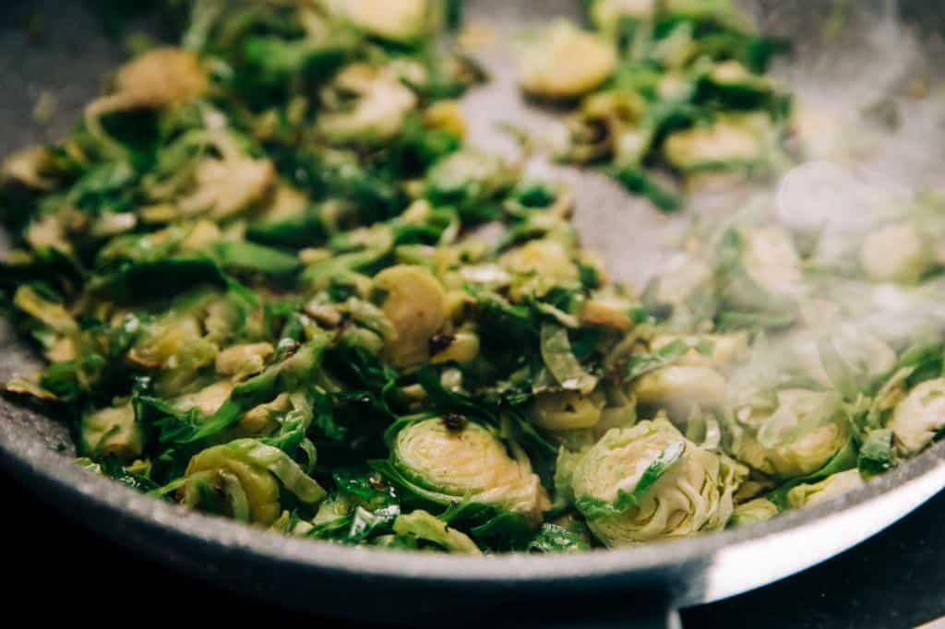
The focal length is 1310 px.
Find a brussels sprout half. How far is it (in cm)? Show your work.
Location: (653, 485)
Edges: (572, 485), (736, 485)
Span in the image = 736 - 572 = 164 px
Actual span ≈ 3.2 cm
Distance = focal length · actual span / span in the image = 1310 · 3.2 / 164 = 25.6 cm
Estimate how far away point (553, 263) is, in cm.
30.8
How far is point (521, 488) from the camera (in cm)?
26.1
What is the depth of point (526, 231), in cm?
32.9
